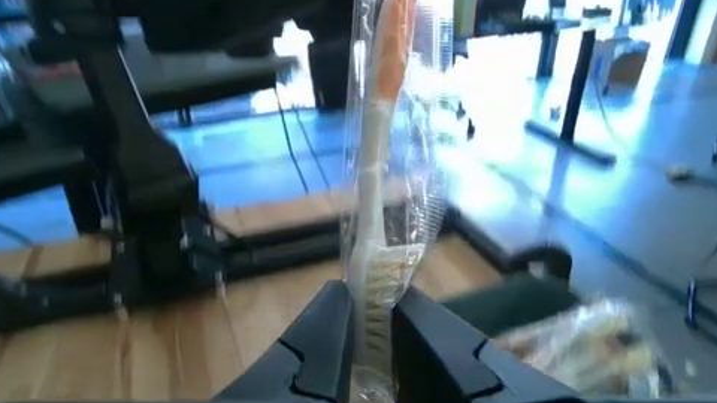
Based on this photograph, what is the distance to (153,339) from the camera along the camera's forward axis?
46.7 centimetres

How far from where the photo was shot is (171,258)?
20.16 inches

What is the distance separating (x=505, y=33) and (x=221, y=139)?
6.391 feet

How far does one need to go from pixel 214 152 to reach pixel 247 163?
1.002ft

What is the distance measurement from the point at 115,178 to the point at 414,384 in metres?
0.451

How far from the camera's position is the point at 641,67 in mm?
4163

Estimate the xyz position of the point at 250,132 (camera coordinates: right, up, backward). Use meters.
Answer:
(-0.777, 0.495, -3.416)

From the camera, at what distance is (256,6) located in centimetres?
17.9

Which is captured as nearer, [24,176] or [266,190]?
[24,176]

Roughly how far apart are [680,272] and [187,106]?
6.517 ft

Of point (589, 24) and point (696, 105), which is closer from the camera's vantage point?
point (589, 24)

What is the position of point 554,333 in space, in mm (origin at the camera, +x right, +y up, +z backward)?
(150, -102, -378)

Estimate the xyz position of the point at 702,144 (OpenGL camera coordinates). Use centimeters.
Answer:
(212.2, 35.4, -311.8)

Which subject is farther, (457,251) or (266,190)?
(266,190)

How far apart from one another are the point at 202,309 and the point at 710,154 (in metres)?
3.355

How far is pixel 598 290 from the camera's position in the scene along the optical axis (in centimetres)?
188.7

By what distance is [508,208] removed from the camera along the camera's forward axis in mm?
2462

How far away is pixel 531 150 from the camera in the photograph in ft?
10.202

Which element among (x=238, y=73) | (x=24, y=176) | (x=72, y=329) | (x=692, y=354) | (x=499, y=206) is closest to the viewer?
(x=72, y=329)

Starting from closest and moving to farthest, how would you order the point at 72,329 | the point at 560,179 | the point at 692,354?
the point at 72,329 → the point at 692,354 → the point at 560,179

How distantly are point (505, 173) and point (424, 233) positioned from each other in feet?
9.267

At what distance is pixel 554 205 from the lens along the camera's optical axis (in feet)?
8.153

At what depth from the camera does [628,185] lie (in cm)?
265.4
